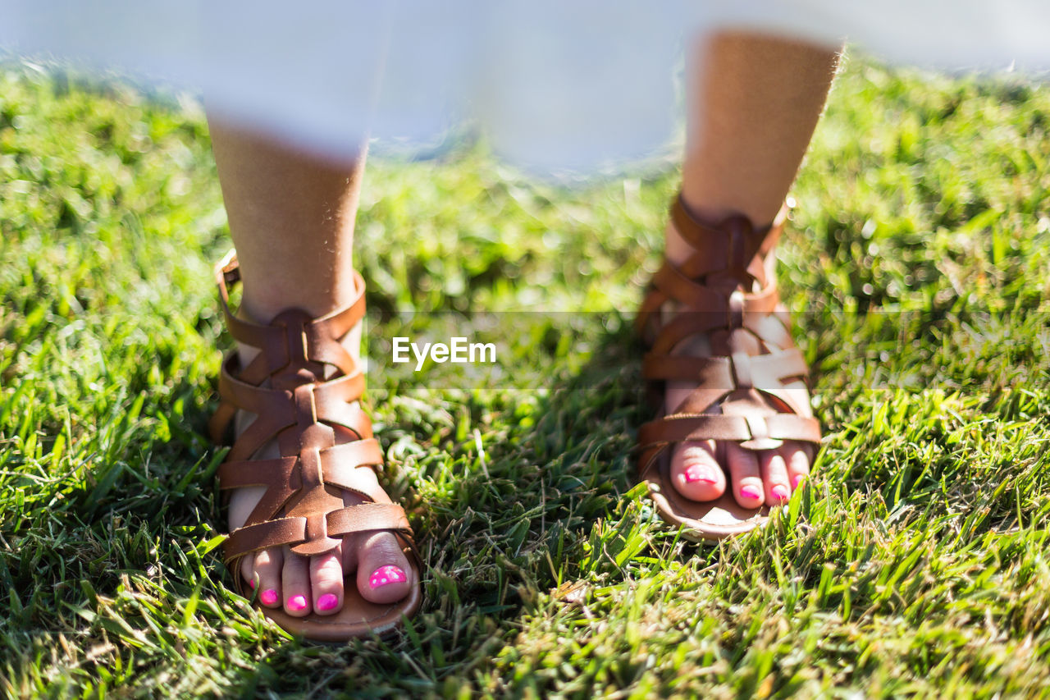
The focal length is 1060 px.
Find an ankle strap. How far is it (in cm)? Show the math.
Position in the image: (272, 331)
Edge pixels: (218, 300), (362, 317)
Span in pixels = √((362 - 218)² + (317 - 300)²) = 145 px
Real span ≈ 7.2 cm
Depth = focal length · real span / span in pixels = 1060 · 7.2 / 145 = 52.6 cm
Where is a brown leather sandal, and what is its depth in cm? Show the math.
Position in the image: (311, 453)
Edge pixels: (232, 251), (345, 639)
Span in pixels = √((345 - 232)² + (639 - 251)²) = 404 px
Real span ≈ 19.8 cm
Depth = focal length · real span / span in pixels = 1060 · 19.8 / 404 = 52.0 cm
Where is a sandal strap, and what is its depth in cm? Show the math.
Position in the image: (300, 528)
Edge pixels: (223, 545), (405, 515)
Span in pixels = √((405 - 223)² + (545 - 515)²) = 184 px
Real span ≈ 8.6 cm
Depth = focal length · real span / span in pixels = 1060 · 8.6 / 184 = 49.5 cm
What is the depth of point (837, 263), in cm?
67.7
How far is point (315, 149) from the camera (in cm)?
47.9
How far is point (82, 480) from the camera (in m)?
0.52
